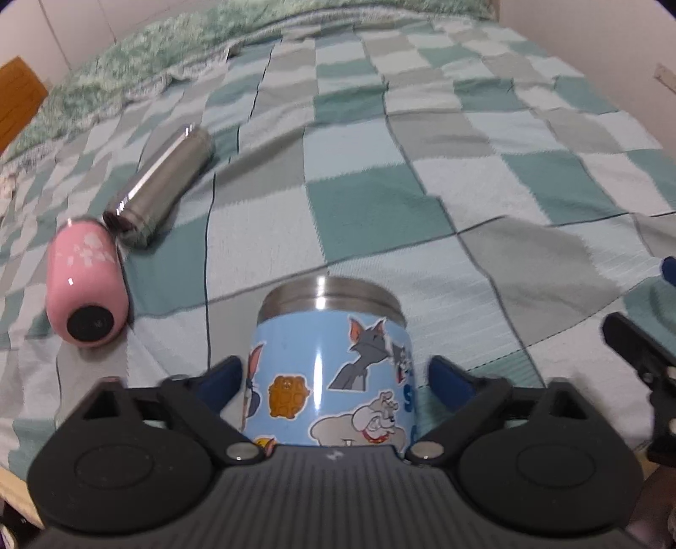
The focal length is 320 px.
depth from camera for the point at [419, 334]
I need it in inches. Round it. 8in
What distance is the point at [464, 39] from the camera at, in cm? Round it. 48cm
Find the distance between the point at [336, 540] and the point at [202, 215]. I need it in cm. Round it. 31cm
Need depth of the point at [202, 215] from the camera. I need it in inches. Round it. 11in
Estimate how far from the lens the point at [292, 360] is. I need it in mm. 118mm
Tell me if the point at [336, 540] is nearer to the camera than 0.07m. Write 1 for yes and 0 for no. 1
